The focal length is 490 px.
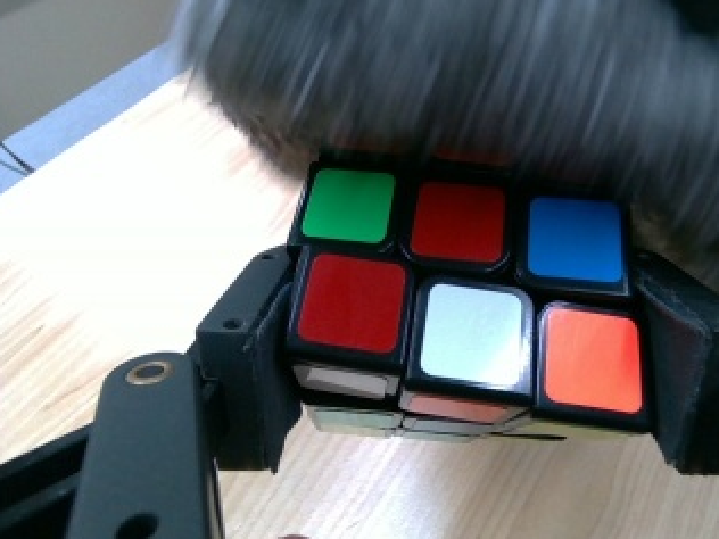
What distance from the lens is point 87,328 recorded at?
285mm

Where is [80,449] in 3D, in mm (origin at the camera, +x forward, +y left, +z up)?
(74, 40, -26)

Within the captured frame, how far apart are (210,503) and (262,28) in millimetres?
82

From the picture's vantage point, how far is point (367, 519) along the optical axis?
6.94 inches

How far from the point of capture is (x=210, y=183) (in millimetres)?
351

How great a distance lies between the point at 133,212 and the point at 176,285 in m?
0.095

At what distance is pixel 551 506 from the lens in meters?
0.161

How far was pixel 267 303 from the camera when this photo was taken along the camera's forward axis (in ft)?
0.272

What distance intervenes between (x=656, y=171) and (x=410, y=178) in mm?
51

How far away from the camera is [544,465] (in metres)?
0.170

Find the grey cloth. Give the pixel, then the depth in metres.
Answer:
(558,98), 0.092 metres

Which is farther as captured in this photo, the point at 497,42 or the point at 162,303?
the point at 162,303

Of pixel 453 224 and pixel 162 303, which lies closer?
pixel 453 224

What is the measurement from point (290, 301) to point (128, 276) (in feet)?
0.824

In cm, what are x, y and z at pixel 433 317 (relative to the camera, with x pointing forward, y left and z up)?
(8.2, -1.3, -0.8)

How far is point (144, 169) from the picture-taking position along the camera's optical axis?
388mm

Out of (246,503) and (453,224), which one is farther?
(246,503)

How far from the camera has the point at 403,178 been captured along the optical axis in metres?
0.092
